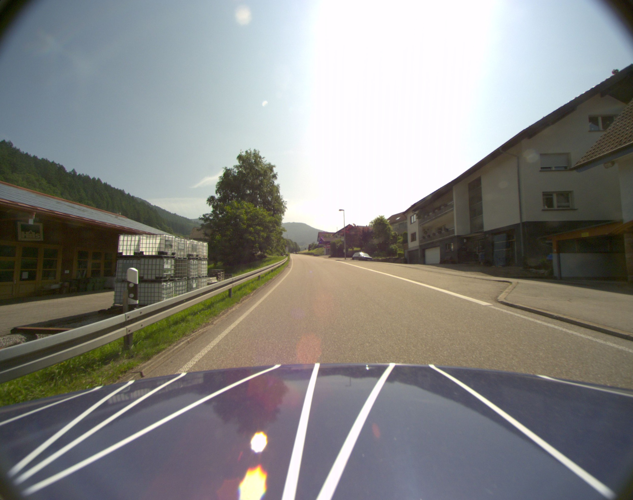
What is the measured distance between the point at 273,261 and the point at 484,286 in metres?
22.0

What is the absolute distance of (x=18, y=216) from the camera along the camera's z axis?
11037 millimetres

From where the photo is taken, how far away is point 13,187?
18.4 m

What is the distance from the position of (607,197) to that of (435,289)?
54.7ft

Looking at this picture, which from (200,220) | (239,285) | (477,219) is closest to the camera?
(239,285)

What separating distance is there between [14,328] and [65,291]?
415 inches

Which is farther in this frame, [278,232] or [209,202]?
[209,202]

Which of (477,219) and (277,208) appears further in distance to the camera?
(277,208)

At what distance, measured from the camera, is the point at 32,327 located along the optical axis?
8.53 meters

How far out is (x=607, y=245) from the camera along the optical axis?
12.0 m

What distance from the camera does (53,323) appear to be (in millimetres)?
9071

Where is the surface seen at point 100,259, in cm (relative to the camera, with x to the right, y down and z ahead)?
(-2234, 71, 2281)

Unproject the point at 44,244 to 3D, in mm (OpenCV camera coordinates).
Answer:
(-19162, -526, 15586)

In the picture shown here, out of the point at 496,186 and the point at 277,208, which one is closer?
the point at 496,186

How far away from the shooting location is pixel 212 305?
21.5ft

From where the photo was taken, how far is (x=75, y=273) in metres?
17.7

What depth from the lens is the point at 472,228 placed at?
70.7 ft

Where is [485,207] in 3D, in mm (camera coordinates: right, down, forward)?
(14654, -3956, 19386)

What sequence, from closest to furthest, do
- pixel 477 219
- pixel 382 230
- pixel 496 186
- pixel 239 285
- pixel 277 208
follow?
pixel 239 285, pixel 496 186, pixel 477 219, pixel 277 208, pixel 382 230

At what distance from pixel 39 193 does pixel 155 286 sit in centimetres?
2138

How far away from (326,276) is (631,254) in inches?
526

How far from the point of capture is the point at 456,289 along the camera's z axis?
9.09 metres

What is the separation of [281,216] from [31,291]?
27478 mm
